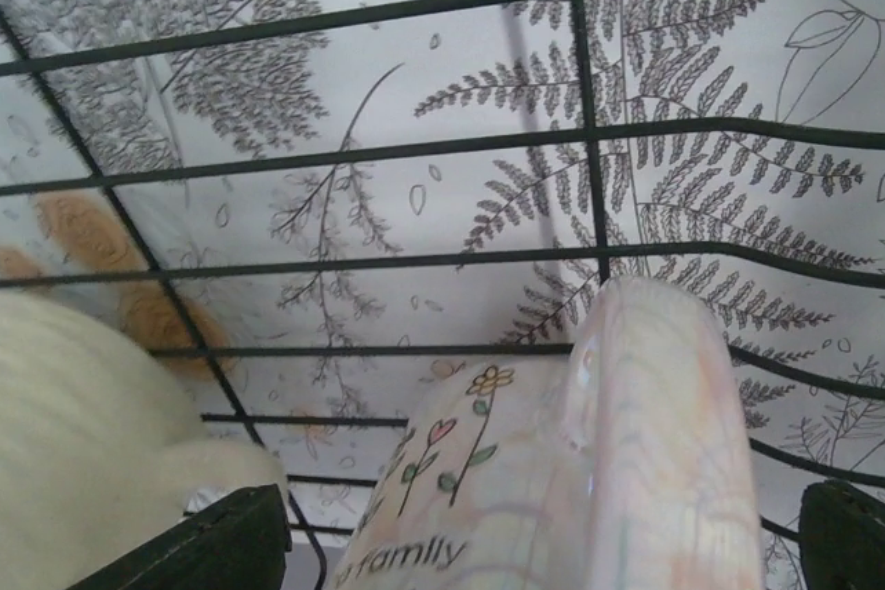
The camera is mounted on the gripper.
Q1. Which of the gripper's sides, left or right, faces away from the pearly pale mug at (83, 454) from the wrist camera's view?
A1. Right

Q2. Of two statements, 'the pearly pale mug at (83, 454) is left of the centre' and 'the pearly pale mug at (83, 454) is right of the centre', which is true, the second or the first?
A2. The first

